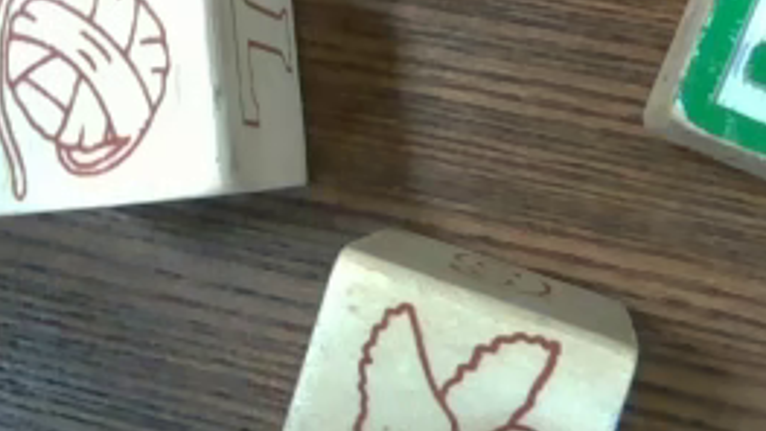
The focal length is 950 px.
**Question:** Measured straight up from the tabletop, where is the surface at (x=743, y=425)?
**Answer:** 0.0 cm

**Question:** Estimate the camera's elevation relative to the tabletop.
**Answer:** 11.9 cm

